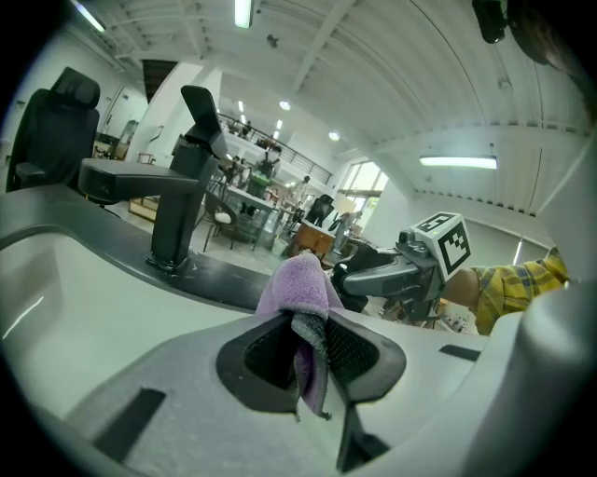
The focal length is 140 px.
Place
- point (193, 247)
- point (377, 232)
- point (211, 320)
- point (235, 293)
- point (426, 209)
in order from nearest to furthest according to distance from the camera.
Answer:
1. point (211, 320)
2. point (235, 293)
3. point (193, 247)
4. point (426, 209)
5. point (377, 232)

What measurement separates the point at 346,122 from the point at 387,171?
1477 millimetres

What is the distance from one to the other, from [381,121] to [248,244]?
3159mm

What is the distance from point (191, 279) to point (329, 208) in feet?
9.78

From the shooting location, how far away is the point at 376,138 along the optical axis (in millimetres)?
2334

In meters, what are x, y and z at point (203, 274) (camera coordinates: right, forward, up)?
(-0.148, 0.180, -0.053)

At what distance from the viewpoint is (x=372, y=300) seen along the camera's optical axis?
2643 mm

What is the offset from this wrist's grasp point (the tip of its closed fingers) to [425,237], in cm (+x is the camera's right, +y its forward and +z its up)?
(15.8, 4.8, 5.6)

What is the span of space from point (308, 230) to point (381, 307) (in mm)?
2110

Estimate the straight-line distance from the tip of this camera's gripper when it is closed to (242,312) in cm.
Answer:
11.5

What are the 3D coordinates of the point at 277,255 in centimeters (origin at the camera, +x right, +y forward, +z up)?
(-47.7, 248.5, -30.3)

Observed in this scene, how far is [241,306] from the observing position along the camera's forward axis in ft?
0.56

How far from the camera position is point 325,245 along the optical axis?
8.428 ft

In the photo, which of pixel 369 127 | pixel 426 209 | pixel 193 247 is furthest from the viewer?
pixel 426 209

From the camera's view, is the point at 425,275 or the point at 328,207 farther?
the point at 328,207

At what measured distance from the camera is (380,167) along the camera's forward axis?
113.95 inches

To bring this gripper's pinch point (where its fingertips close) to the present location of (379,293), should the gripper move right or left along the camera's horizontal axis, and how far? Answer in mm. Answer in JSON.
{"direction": "right", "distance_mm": 83}

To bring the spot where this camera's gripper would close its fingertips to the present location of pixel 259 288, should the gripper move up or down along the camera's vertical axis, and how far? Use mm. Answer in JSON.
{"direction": "down", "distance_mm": 29}

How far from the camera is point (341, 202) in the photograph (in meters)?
5.12

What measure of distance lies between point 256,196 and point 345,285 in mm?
2386

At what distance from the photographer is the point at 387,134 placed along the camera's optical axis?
2.07 meters

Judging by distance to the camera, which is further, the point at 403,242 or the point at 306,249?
the point at 306,249

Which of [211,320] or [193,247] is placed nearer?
[211,320]

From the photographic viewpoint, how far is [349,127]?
230.2 centimetres

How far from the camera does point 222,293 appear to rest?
172mm

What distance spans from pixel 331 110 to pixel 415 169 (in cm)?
221.9

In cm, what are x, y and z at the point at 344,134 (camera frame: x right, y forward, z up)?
(79.9, 237.6, 207.3)
